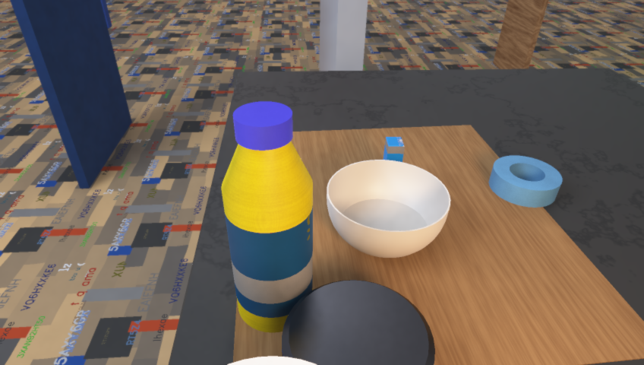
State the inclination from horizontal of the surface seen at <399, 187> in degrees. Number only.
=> 67
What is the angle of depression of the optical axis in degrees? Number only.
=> 34
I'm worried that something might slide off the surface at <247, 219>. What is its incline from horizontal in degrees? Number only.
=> 90
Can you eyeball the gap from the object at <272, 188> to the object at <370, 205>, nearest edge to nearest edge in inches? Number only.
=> 1.5
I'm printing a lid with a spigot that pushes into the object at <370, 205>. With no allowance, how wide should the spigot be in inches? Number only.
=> 3.7
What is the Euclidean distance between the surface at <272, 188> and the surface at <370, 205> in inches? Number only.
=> 6.9
